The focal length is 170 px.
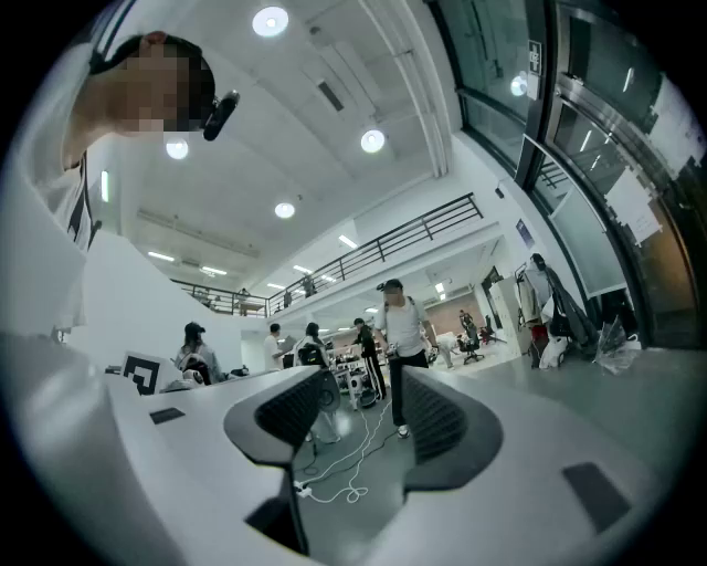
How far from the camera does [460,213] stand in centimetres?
355.4

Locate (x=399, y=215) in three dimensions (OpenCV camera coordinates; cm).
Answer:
(119.4, -203.9, 449.6)

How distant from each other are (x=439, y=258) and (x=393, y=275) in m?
1.134

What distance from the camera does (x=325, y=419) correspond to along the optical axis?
168.1 cm

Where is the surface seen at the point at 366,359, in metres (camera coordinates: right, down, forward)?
(0.175, 1.501, 3.243)

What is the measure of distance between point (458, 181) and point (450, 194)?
498 millimetres

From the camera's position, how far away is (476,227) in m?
3.106

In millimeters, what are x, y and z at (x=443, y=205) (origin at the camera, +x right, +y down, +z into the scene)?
(2220, -2099, 3797)

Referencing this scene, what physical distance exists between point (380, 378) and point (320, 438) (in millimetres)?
1786

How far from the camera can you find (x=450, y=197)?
3.804 metres

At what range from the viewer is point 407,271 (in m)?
3.850

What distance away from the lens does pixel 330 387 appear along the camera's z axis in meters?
1.791

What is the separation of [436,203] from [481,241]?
1.615m

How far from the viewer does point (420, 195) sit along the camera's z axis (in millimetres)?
4287

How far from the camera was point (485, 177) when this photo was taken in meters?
2.471

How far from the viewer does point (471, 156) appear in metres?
2.535

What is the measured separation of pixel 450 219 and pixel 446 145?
1.916 meters
